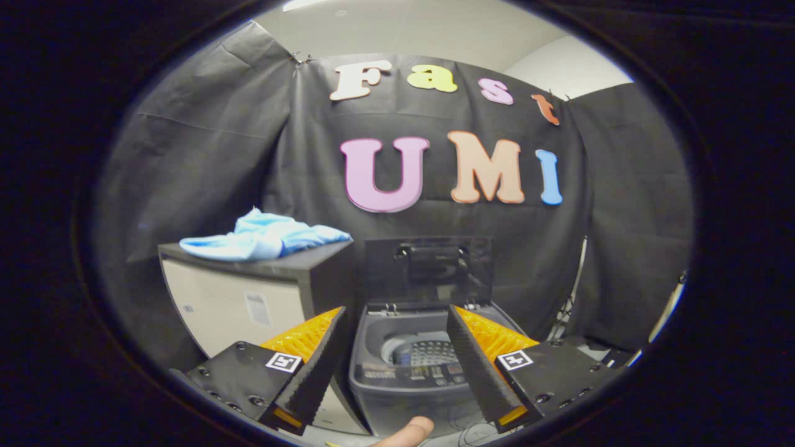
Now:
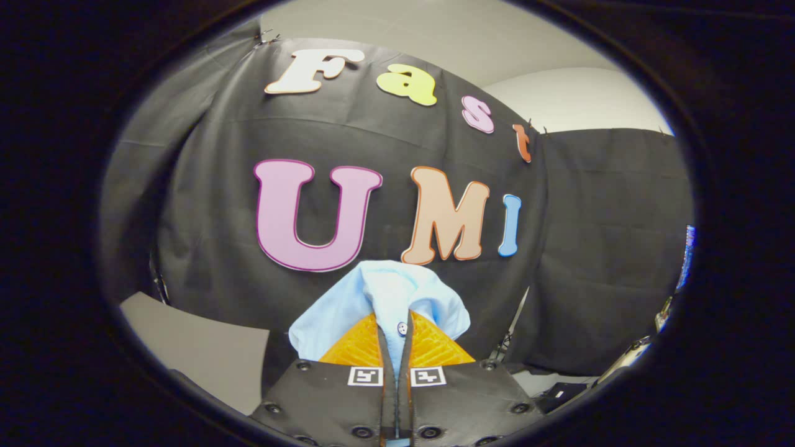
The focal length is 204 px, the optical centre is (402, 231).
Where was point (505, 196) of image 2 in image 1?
[538, 151]
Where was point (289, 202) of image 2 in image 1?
[367, 165]
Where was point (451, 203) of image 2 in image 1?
[485, 156]
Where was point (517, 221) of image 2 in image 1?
[555, 173]
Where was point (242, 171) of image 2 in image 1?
[329, 151]
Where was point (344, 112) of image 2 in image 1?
[392, 105]
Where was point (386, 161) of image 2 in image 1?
[430, 132]
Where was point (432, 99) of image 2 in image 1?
[454, 86]
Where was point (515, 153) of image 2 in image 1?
[540, 118]
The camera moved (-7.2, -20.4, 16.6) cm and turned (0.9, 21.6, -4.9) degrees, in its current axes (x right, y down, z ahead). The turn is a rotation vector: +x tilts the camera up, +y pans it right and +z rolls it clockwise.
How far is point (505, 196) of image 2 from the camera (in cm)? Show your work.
In image 1: (538, 151)
Lens distortion: too large to triangulate
Estimated depth ~ 75.0 cm
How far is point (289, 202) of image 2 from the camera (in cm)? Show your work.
In image 1: (367, 165)
Lens distortion: too large to triangulate
Estimated depth ~ 44.7 cm
